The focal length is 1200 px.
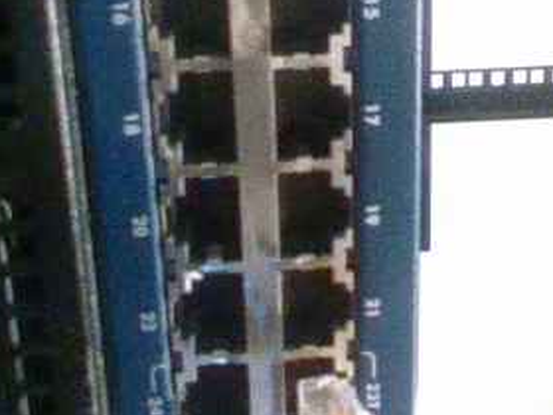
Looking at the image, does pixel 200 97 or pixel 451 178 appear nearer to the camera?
pixel 200 97

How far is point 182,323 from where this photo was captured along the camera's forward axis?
0.17 m

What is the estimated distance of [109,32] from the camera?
15.2cm

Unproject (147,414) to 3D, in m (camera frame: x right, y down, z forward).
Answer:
(-0.018, 0.029, 0.170)

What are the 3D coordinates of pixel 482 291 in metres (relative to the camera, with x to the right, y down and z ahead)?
(0.666, 0.270, 3.841)

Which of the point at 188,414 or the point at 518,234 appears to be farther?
the point at 518,234

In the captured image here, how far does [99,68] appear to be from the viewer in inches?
6.04

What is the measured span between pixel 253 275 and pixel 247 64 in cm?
2.9

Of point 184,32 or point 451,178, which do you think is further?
point 451,178

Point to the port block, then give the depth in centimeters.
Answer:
[245, 135], 15.8 centimeters

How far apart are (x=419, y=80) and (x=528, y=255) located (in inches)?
147.15

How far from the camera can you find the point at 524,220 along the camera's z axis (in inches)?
148.37

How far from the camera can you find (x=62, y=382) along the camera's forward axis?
0.518ft

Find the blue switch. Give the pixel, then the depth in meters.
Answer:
(121,174), 0.158 meters

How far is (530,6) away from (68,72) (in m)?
2.91

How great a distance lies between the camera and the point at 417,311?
17.0 centimetres

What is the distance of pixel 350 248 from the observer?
6.53 inches

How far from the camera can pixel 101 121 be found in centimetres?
15.6
